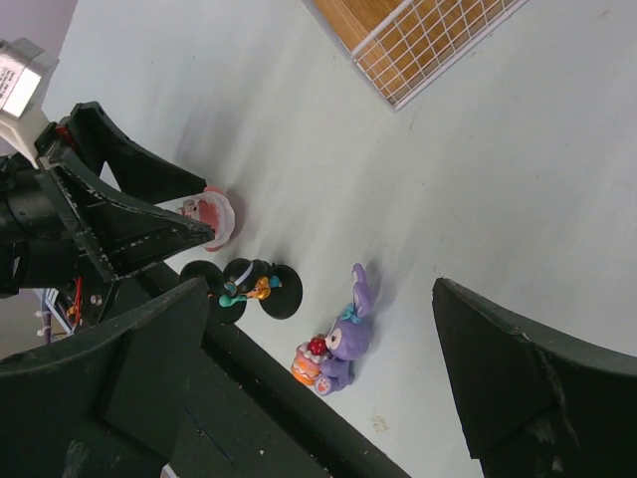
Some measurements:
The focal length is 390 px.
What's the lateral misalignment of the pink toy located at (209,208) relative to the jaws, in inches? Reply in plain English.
Measured left/right from the fingertips, the pink toy located at (209,208) sits 3.9 inches to the left.
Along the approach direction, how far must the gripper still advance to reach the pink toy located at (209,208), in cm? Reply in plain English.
The along-axis distance from the fingertips to the pink toy located at (209,208) works out to 16.1 centimetres.
